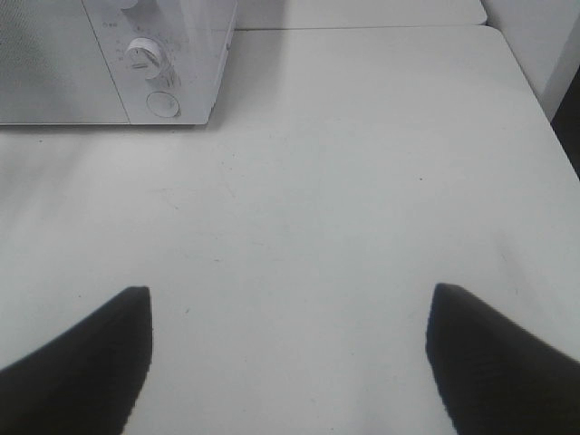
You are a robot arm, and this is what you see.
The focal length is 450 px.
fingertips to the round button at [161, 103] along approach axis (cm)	41.5
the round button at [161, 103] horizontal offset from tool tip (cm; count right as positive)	-13.4
